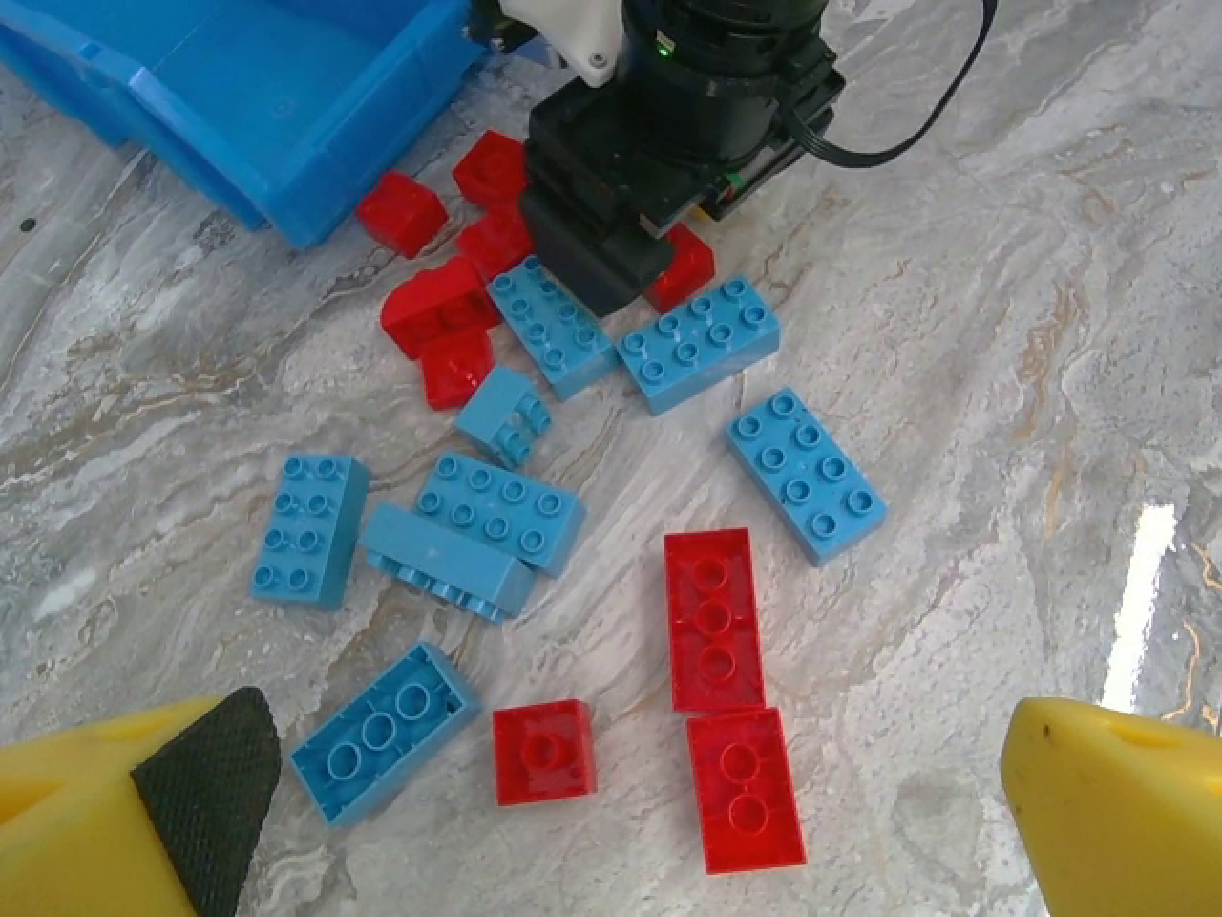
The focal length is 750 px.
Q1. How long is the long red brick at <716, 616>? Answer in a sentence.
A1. The span of the long red brick at <716, 616> along its longest direction is 6.4 cm.

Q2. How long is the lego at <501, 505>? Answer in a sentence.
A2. The span of the lego at <501, 505> along its longest direction is 6.7 cm.

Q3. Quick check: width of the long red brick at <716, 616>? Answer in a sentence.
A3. To fit around the long red brick at <716, 616>, the fingers should spread 3.1 cm.

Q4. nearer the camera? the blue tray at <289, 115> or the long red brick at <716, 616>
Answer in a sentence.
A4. Comparing the blue tray at <289, 115> with the long red brick at <716, 616>, the nearer to the camera is the long red brick.

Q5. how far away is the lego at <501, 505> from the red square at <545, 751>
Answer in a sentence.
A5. The direct distance between the red square at <545, 751> and the lego at <501, 505> works out to 9.5 cm.

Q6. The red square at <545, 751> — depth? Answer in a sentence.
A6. The depth at the red square at <545, 751> is 26.3 cm.

